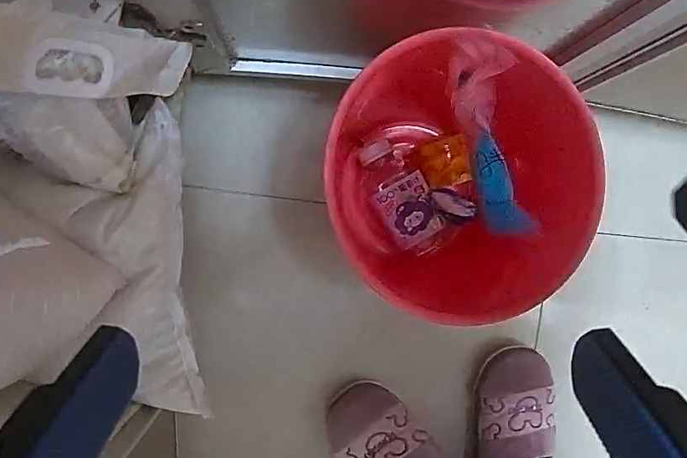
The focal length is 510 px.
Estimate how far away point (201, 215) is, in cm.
52.3
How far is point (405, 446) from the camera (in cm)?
49.0
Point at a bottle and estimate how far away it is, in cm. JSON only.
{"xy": [396, 186], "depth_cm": 44.7}
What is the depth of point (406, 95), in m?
0.413
